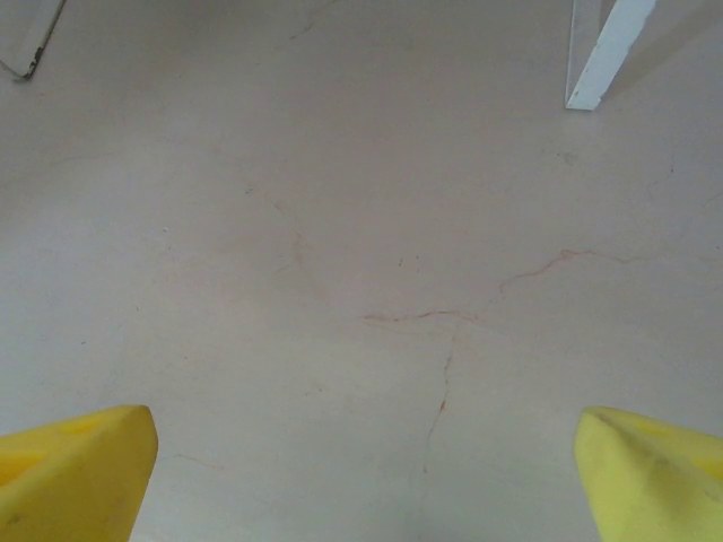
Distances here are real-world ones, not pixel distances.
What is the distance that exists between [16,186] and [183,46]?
0.11 metres

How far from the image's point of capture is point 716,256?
16.5 cm

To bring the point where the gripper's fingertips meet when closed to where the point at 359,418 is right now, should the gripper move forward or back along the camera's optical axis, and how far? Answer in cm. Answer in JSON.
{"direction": "forward", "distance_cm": 7.2}

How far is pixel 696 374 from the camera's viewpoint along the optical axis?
15.5 centimetres

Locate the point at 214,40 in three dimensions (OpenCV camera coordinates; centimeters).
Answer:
(-7.5, -11.9, 22.6)

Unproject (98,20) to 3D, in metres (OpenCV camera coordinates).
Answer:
(-0.143, -0.137, 0.240)

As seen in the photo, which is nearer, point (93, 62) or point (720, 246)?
point (720, 246)

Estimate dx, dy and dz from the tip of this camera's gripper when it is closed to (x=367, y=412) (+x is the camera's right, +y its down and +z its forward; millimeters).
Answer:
(2, 19, 72)

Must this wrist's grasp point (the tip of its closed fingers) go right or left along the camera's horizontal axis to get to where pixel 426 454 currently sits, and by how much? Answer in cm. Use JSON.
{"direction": "right", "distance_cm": 2.3}

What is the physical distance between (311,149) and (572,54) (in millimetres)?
123

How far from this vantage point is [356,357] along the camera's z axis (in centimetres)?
17.2

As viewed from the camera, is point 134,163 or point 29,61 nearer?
point 134,163

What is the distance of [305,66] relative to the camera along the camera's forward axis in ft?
0.70

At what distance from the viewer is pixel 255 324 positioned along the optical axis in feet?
0.59

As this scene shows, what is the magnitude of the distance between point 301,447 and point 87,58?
228 millimetres

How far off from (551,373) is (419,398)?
0.05m

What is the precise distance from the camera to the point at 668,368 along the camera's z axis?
157mm

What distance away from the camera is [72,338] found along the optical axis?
0.19 m

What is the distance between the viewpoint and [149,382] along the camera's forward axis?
0.18 meters

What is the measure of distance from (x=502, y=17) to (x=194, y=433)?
22.8 cm

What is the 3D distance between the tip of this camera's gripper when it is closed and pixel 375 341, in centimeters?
7.9

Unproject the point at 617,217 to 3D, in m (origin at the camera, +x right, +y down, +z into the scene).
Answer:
(0.102, -0.021, 0.174)

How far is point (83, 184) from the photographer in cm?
21.1

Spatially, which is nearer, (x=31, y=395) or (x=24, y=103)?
(x=31, y=395)

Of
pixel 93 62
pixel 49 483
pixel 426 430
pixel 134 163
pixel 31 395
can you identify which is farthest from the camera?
pixel 93 62

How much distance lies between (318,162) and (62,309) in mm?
130

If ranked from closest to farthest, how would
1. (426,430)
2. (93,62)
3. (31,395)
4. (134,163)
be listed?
(426,430) → (31,395) → (134,163) → (93,62)
